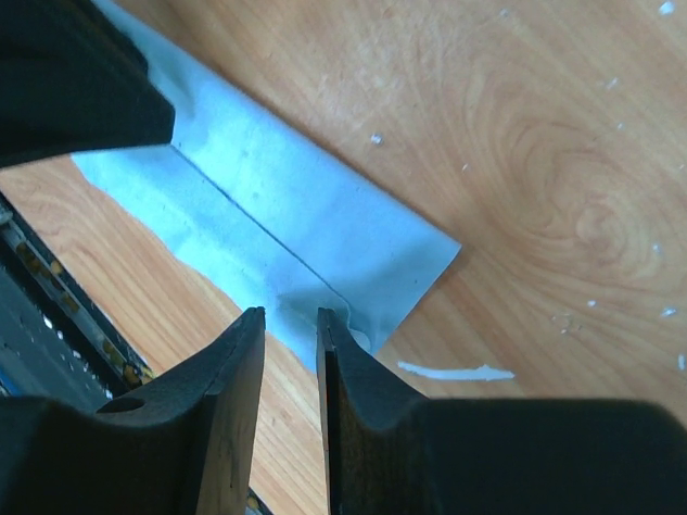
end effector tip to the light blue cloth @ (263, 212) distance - 3.5 cm
